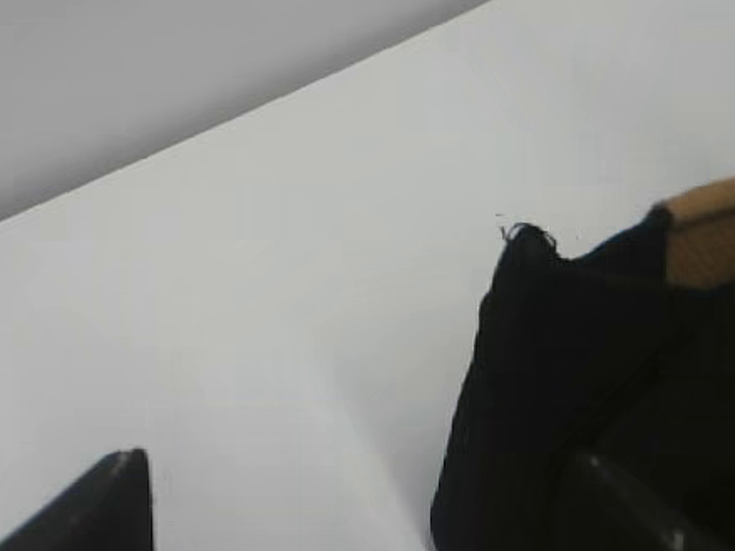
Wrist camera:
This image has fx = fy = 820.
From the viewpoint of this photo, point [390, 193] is 39 cm away.
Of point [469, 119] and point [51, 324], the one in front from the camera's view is point [51, 324].
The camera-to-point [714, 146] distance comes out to 40 cm.
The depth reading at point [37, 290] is 36 cm.
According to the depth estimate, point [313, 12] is 46 cm from the camera.
